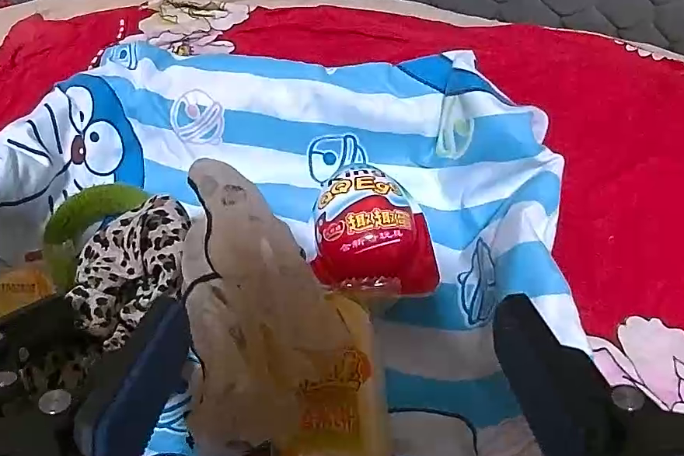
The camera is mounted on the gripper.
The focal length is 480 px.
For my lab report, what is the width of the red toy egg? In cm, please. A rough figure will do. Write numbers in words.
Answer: five centimetres
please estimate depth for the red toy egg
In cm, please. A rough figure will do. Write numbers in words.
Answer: nineteen centimetres
